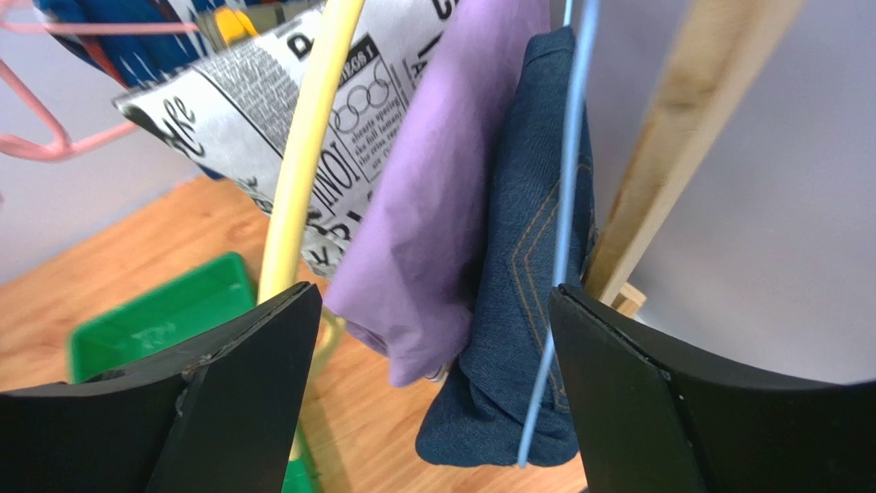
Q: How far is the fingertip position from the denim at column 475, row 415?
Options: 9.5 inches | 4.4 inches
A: 4.4 inches
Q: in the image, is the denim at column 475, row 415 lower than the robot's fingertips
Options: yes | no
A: yes
